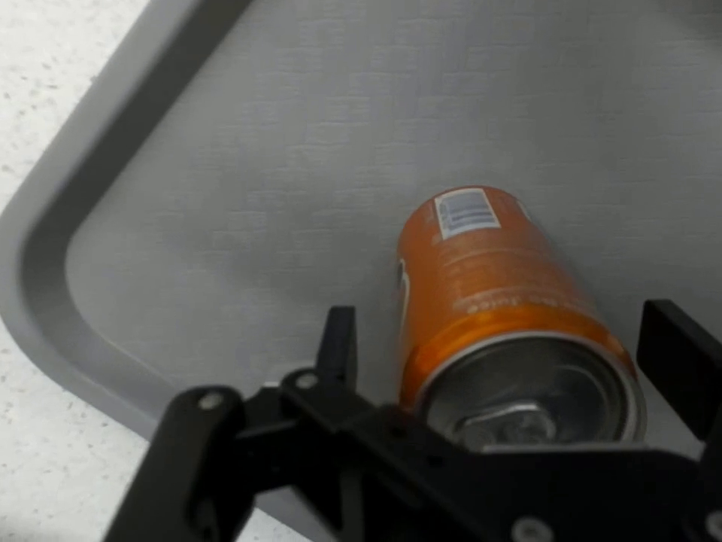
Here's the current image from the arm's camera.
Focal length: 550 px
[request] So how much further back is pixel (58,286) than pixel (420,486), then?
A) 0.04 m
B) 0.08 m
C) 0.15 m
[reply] C
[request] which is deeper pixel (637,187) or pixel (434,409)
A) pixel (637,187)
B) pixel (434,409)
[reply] A
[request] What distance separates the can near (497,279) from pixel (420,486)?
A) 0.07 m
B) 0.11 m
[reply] A
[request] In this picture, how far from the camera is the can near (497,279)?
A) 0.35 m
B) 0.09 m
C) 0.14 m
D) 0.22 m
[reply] C
